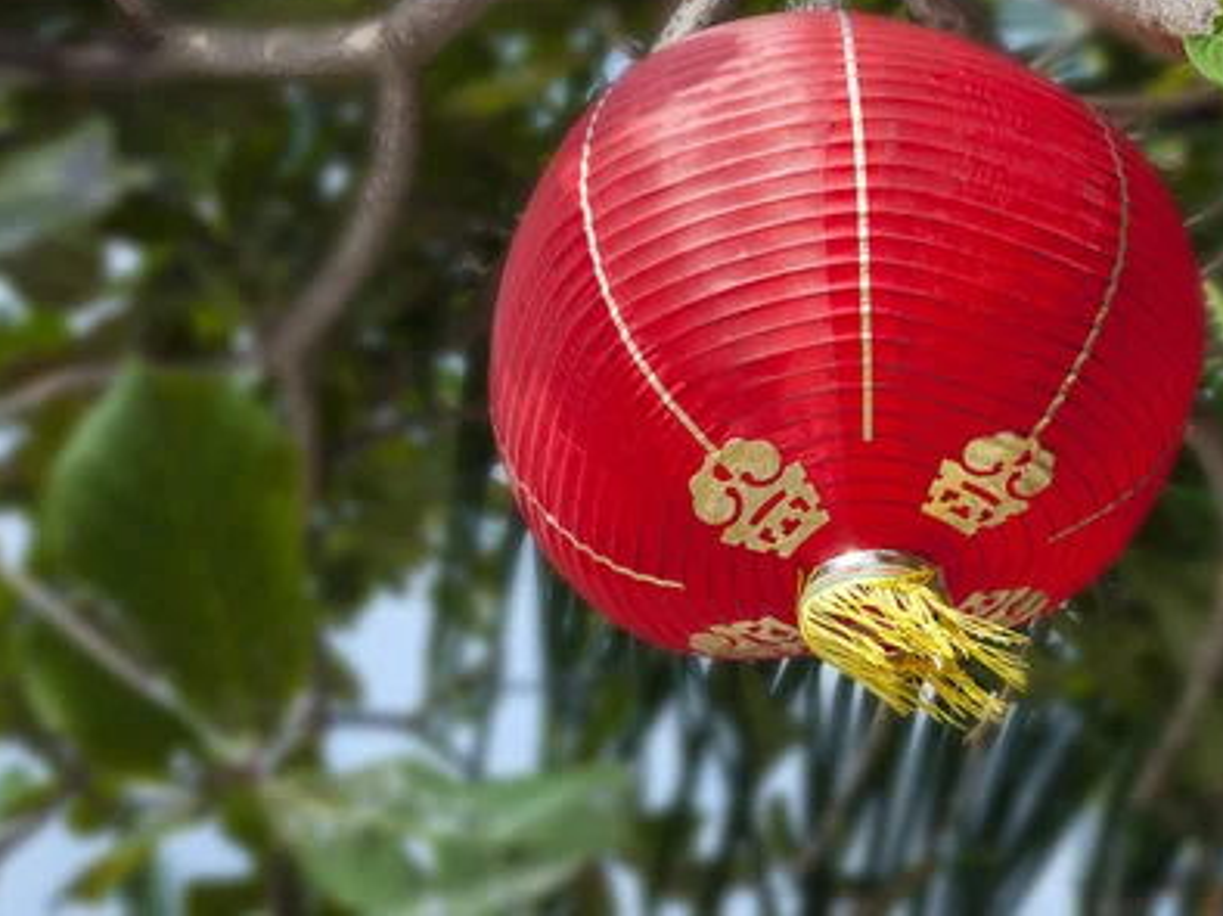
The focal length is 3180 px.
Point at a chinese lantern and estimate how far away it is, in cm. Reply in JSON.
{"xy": [845, 352], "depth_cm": 117.8}
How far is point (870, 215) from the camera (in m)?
1.184
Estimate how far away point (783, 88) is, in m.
1.199
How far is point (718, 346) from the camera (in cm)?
118.5
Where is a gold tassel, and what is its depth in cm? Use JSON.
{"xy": [907, 638], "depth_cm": 119.6}
